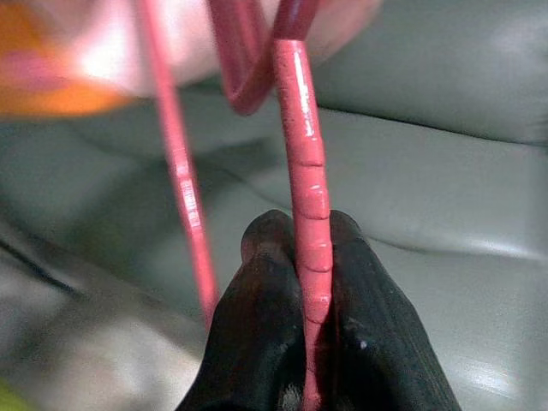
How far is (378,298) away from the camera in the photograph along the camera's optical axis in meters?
0.061

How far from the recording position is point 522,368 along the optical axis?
1.273ft

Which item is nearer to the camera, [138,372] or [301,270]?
[301,270]

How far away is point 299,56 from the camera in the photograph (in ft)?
0.206

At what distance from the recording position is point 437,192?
55.9 centimetres

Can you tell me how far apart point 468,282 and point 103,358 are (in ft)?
2.691

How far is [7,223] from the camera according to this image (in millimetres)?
781

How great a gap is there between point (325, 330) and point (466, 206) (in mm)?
557

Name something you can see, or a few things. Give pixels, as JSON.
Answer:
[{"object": "red hanger", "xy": [304, 154]}]

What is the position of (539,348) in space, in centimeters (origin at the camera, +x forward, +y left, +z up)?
(39.9, -31.1, -17.0)

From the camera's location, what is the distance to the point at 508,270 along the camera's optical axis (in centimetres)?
46.7

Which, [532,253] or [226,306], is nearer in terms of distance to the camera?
[226,306]

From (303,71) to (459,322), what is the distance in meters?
0.457

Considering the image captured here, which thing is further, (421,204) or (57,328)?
(57,328)

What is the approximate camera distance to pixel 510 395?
376 mm

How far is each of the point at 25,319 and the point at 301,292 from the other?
1.129m

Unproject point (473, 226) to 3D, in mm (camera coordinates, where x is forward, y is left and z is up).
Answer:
(515, -303, -36)

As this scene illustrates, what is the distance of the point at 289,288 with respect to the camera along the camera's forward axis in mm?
63
